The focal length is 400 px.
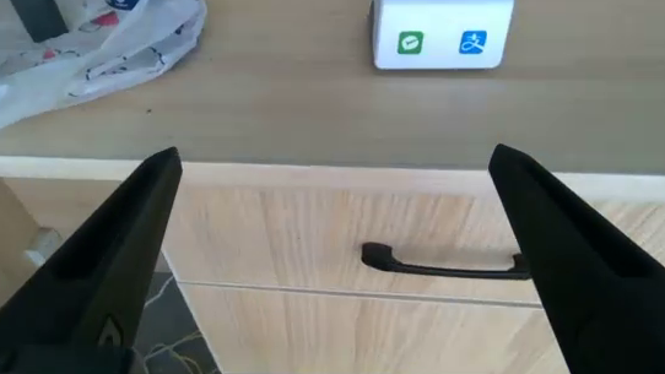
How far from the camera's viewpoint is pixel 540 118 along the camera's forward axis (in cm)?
24.6

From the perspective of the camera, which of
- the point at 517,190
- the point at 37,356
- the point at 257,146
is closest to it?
the point at 37,356

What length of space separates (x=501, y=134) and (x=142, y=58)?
0.241 m

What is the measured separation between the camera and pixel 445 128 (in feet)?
0.782

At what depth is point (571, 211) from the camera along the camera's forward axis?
0.312ft

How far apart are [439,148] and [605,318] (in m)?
0.156

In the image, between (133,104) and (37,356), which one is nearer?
(37,356)

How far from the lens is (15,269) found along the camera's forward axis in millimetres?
1030

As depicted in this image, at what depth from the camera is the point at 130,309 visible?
0.083 metres

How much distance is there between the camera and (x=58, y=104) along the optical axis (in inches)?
9.57

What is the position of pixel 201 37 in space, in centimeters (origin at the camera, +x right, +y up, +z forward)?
(-10.4, 12.0, 31.1)

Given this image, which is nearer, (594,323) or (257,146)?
(594,323)

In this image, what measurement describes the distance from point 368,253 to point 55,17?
12.92 inches

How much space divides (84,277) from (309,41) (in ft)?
0.886

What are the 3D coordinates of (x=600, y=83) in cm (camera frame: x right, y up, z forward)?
(17.7, 6.8, 27.1)

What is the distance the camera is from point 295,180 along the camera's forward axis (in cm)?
23.0

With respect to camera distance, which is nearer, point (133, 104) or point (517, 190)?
point (517, 190)

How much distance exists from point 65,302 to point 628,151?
0.267 meters

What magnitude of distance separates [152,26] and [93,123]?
96mm

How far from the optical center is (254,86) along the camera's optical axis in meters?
0.266

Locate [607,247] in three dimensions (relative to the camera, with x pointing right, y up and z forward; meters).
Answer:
(0.058, -0.013, 0.087)

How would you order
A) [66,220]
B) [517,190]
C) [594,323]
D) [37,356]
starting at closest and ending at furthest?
1. [37,356]
2. [594,323]
3. [517,190]
4. [66,220]

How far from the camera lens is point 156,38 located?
285 millimetres
